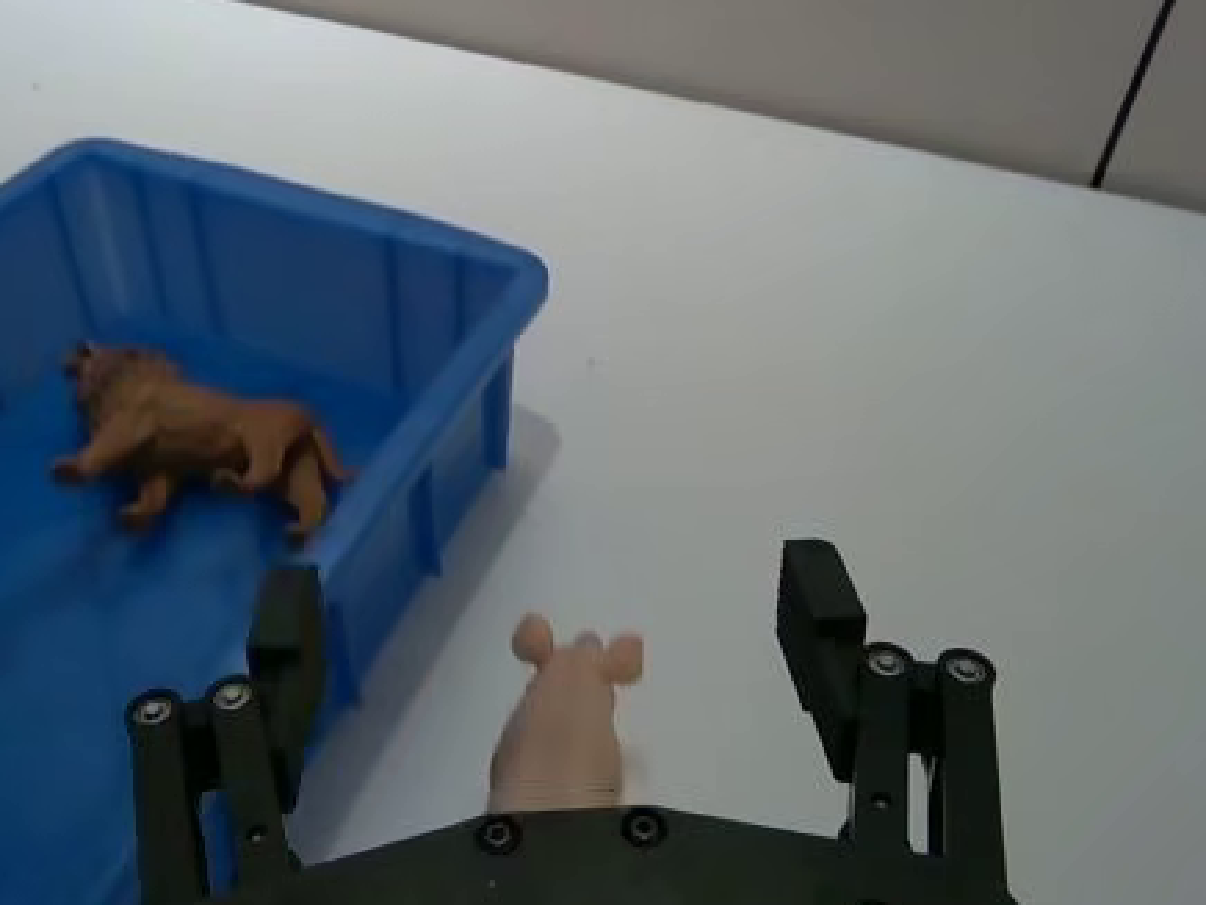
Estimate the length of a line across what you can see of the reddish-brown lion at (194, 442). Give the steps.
True size ~ 7.4 cm
Edges: (88, 430), (341, 459)
Apparent size = sqrt((341 - 88)**2 + (459 - 430)**2) = 255 px
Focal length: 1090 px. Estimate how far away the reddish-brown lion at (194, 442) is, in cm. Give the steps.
Depth = focal length * true size / apparent size = 1090 * 7.4 / 255 = 31.6 cm
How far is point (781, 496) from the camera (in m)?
0.355
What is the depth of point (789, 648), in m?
0.169
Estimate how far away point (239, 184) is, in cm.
35.6
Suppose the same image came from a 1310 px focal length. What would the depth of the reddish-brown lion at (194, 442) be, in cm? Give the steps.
Depth = focal length * true size / apparent size = 1310 * 7.4 / 255 = 38.0 cm
